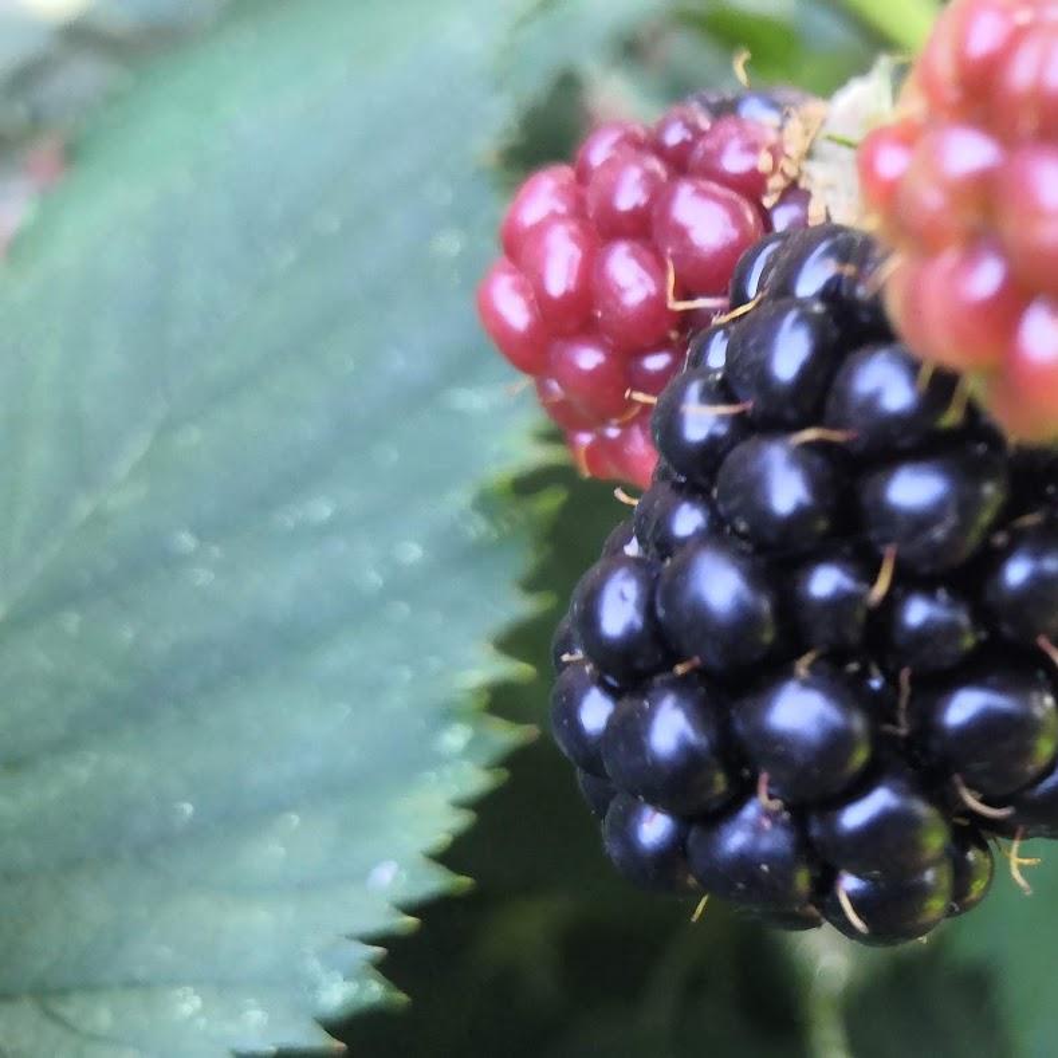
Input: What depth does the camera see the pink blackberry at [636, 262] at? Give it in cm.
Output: approx. 7.1 centimetres
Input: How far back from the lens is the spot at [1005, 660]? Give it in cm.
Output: approx. 6.0 centimetres
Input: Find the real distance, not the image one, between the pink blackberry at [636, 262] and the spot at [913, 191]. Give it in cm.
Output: approx. 1.7 centimetres
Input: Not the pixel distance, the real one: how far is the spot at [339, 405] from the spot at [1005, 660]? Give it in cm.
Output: approx. 3.7 centimetres
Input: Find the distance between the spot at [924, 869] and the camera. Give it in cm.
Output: approx. 6.2 centimetres
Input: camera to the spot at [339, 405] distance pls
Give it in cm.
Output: approx. 8.9 centimetres
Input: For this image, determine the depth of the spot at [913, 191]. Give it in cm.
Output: approx. 5.5 centimetres
